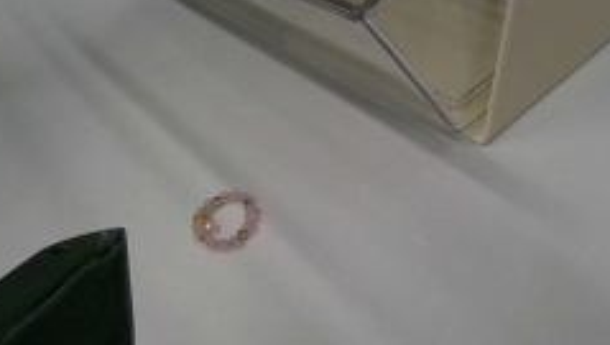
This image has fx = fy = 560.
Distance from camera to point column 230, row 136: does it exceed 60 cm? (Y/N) N
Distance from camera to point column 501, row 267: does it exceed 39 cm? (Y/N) N
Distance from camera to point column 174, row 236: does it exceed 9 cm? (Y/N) Y
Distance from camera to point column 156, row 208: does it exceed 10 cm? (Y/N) Y
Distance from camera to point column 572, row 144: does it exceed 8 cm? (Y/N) Y
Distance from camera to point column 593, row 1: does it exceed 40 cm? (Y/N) N
